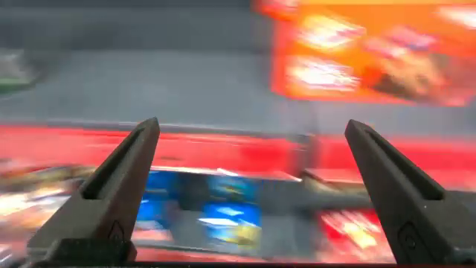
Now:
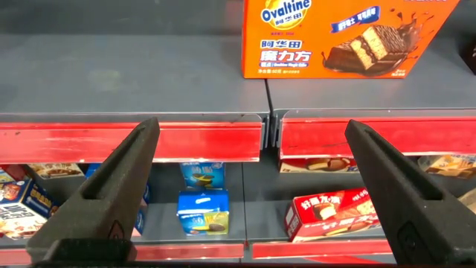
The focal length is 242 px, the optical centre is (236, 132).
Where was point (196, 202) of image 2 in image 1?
[227, 214]
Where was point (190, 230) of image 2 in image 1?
[218, 240]
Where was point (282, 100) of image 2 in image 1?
[324, 123]
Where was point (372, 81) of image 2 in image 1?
[424, 105]
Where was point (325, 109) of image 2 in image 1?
hidden
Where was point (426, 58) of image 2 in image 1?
out of view
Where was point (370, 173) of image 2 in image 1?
on the gripper
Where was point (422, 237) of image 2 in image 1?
on the gripper
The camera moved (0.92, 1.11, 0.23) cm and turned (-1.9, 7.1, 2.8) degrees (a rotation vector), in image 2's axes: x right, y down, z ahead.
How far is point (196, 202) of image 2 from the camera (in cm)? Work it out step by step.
Same point in image 1: (227, 214)
Lens distortion: small
Corrected for the turn = (227, 214) rotated by (1.9, -7.1, -2.8) degrees = (201, 207)
Shift in x = 201 - 196 = 5 px, too small to triangulate
Depth ≈ 46.4 cm
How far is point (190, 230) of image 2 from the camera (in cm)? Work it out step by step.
Same point in image 1: (218, 240)
Lens distortion: small
Corrected for the turn = (218, 240) rotated by (1.9, -7.1, -2.8) degrees = (193, 234)
Shift in y = 234 - 230 = 4 px, too small to triangulate
Depth ≈ 51.7 cm
